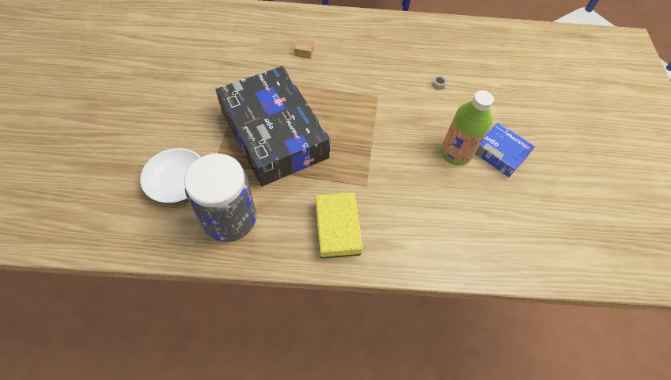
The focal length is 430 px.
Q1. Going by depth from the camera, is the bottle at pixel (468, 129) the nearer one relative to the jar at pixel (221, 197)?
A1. no

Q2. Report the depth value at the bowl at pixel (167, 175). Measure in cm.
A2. 72.8

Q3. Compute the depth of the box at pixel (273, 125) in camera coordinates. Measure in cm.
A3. 72.1

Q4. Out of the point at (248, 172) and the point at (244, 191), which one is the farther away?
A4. point at (248, 172)

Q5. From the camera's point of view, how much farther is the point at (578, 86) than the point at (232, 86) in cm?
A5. 12.5

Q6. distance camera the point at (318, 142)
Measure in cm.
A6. 70.8

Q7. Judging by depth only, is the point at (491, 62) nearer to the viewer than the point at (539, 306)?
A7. yes

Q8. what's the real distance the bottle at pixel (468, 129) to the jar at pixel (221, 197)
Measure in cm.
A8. 40.0

